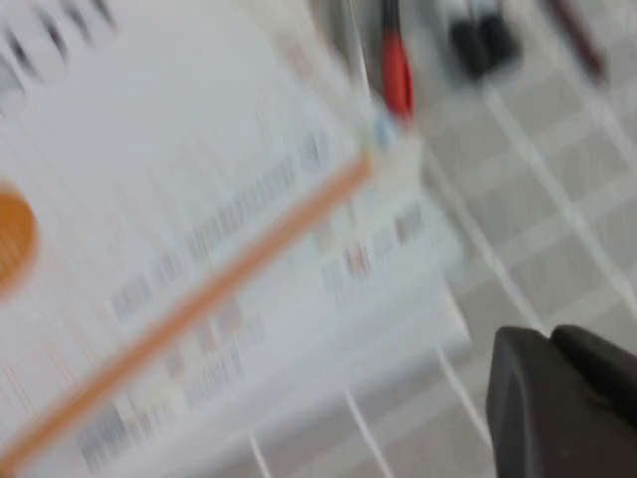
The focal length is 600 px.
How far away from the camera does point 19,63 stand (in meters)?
0.294

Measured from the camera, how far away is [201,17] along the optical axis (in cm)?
29.9

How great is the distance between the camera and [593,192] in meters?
0.315

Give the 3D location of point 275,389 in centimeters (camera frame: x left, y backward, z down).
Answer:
(1.7, -27.7, 6.6)

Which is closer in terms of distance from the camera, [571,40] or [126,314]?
[126,314]

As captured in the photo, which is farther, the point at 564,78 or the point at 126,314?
the point at 564,78

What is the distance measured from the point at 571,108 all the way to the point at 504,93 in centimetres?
3.7

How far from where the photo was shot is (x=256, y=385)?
27.5cm

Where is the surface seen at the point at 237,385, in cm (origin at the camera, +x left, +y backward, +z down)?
(3.4, -27.3, 6.3)

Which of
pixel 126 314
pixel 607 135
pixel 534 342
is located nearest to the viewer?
pixel 534 342

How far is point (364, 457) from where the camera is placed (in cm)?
27.1

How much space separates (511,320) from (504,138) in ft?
0.331

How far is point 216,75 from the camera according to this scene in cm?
28.8

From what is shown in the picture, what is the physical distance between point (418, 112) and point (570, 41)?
0.097 metres

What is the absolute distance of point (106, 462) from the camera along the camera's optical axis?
0.269m

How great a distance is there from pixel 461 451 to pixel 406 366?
43mm

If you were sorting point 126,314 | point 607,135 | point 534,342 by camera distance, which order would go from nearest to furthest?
point 534,342, point 126,314, point 607,135

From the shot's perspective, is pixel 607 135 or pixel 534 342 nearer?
pixel 534 342

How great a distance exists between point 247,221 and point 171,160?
0.152 ft

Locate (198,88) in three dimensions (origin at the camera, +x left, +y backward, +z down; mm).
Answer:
(54, -286, -75)

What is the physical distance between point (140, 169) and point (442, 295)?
6.05 inches

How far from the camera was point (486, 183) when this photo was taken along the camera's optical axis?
31.9 centimetres

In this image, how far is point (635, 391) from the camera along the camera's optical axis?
0.280ft
